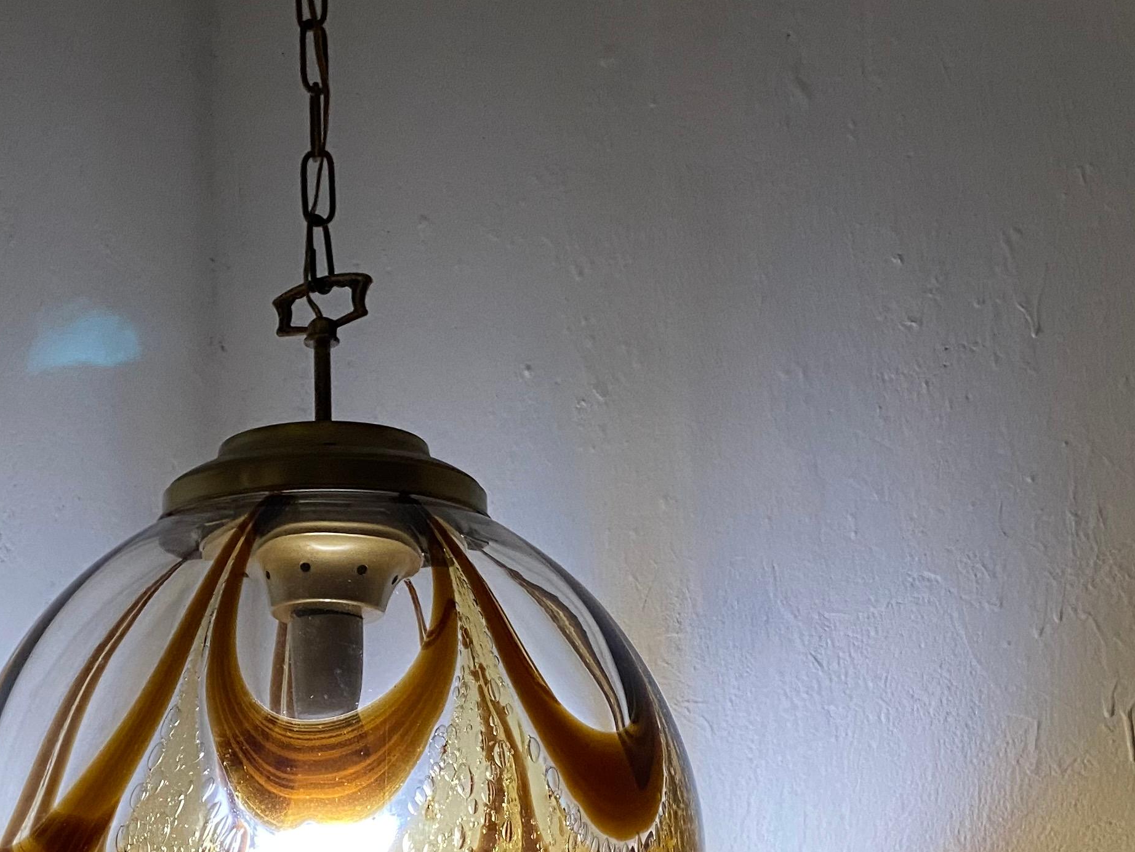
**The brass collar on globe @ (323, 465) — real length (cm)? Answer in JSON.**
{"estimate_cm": 10.5}

